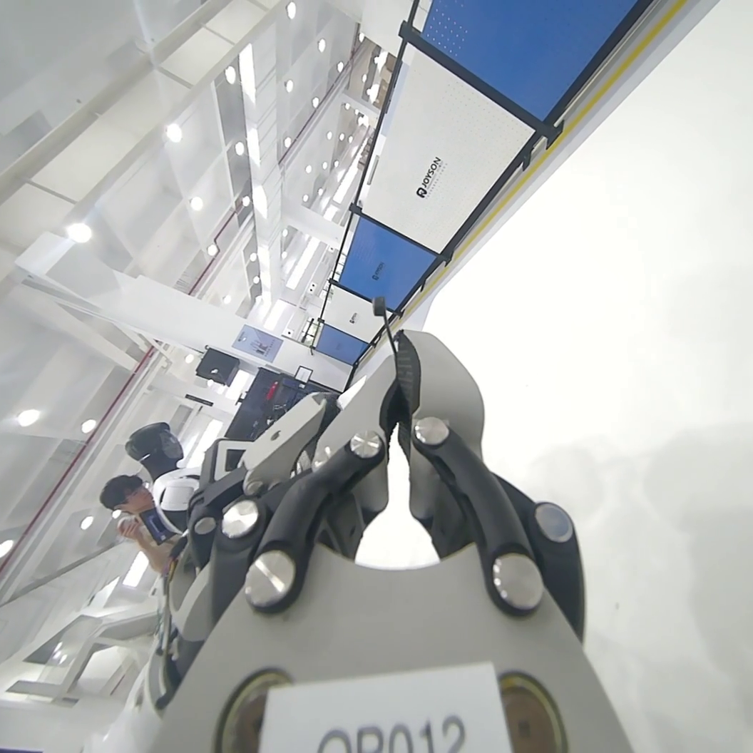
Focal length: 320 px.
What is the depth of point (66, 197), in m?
3.50
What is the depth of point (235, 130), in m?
5.00
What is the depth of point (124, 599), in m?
4.64
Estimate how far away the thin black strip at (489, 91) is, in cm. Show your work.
Actual span ≈ 109.1 cm
Edges: (400, 27), (551, 136)
Span in pixels = √((551 − 400)² + (136 − 27)²) = 186 px
Depth = focal length × actual span ÷ span in pixels = 320 × 109.1 ÷ 186 = 187.7 cm
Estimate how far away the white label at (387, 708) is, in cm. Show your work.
Actual span ≈ 3.3 cm
Edges: (266, 708), (502, 708)
Span in pixels = 502 − 266 = 236 px
Depth = focal length × actual span ÷ span in pixels = 320 × 3.3 ÷ 236 = 4.5 cm
